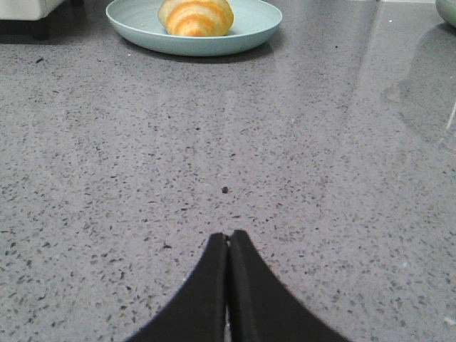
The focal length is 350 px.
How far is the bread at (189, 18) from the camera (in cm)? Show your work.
True size: about 8.3 cm
Edges: (159, 18), (233, 18)
Apparent size = 233 - 159 = 74 px
Depth = focal length * true size / apparent size = 350 * 8.3 / 74 = 39.3 cm
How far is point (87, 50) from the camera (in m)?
0.359
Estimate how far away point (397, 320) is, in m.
0.141
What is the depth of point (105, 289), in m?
0.146
